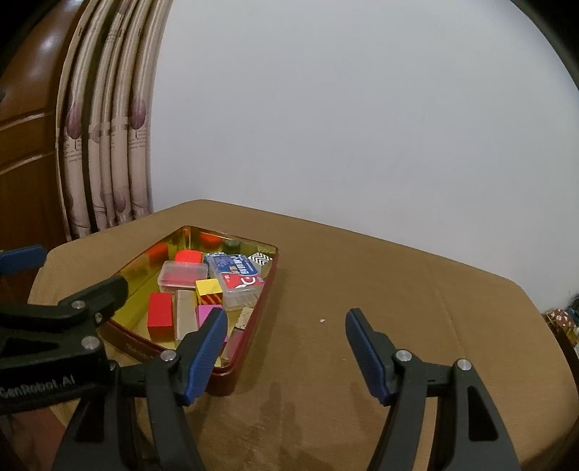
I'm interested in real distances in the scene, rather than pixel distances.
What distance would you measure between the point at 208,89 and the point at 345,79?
0.507m

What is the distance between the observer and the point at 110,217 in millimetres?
777

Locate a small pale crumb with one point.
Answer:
(322, 320)

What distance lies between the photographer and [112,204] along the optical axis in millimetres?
770

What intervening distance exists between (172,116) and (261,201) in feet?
1.889

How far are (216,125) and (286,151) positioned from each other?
29.9 centimetres

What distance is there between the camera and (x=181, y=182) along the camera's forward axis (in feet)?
2.917

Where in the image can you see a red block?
(159, 313)

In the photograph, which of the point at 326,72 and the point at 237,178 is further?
the point at 237,178

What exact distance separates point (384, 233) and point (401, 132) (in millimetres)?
332

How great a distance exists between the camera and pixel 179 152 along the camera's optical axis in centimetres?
82.8

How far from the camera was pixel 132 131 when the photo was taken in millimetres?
707

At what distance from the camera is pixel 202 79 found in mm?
647

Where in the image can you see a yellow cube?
[208, 288]

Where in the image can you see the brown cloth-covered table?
(398, 290)

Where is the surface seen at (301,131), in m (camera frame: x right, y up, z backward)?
(0.052, 0.370, -0.639)

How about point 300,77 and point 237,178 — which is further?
point 237,178

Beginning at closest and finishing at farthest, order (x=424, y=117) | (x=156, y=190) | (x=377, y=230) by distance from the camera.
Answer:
(x=424, y=117)
(x=377, y=230)
(x=156, y=190)

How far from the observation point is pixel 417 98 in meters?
0.464

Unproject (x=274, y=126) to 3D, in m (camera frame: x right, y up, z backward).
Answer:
(-0.037, 0.401, -0.659)

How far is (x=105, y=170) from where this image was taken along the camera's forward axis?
68.3cm
